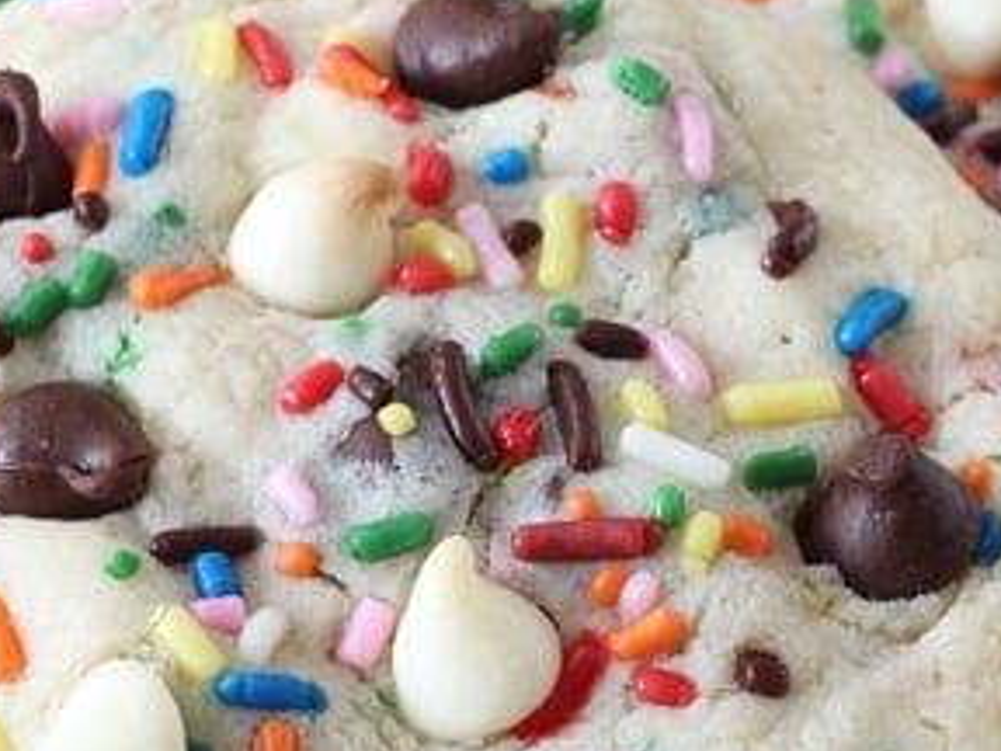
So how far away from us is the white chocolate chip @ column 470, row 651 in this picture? 0.337m
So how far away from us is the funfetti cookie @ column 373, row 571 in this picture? 0.344m
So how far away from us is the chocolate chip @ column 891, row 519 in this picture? 0.342m
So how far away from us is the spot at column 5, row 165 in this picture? 0.358m
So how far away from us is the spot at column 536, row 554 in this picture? 0.343m
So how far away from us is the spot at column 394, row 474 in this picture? 0.346m
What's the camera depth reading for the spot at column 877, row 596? 0.345m
